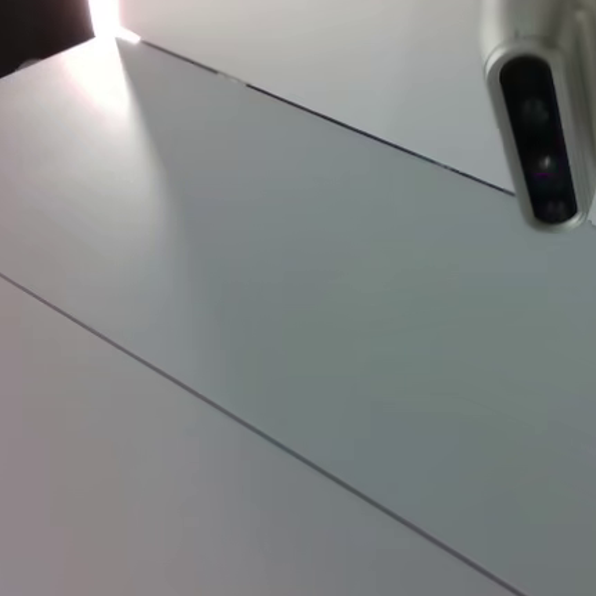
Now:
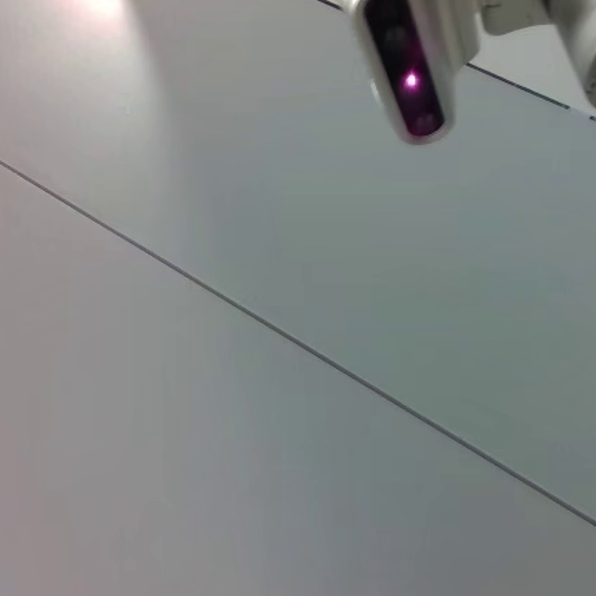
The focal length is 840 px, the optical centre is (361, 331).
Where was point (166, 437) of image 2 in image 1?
[162, 574]
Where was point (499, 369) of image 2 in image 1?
[516, 497]
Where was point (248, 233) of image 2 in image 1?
[253, 351]
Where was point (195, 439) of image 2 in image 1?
[193, 575]
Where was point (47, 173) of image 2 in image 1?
[51, 292]
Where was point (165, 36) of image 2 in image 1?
[175, 157]
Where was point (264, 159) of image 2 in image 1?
[271, 276]
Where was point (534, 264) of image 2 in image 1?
[548, 383]
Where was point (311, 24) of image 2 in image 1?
[319, 144]
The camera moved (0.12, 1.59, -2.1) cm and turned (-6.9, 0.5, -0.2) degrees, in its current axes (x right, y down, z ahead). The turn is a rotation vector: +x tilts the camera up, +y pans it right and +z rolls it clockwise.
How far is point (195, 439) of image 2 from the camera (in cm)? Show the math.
In image 1: (193, 575)
Lens distortion: small
Corrected for the turn = (193, 575) rotated by (6.9, -0.5, 0.2) degrees = (189, 468)
Parallax in y = 468 - 439 = 29 px
Pixels from centre = 468 - 331 = 137 px
Depth = (focal length * move down - pixels from centre * move ahead) / parallax = (840 * 1.59 - 137 * (-2.1)) / 29 = (1335.6 - (-287.7)) / 29 = 1623.3 / 29 = 56.0 cm
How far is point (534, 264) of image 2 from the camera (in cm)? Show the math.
In image 1: (548, 383)
Lens distortion: small
Corrected for the turn = (548, 383) rotated by (6.9, -0.5, 0.2) degrees = (540, 282)
Parallax in y = 282 - 264 = 18 px
Pixels from centre = 282 - 331 = -49 px
Depth = (focal length * move down - pixels from centre * move ahead) / parallax = (840 * 1.59 - (-49) * (-2.1)) / 18 = (1335.6 - 102.9) / 18 = 1232.7 / 18 = 68.5 cm
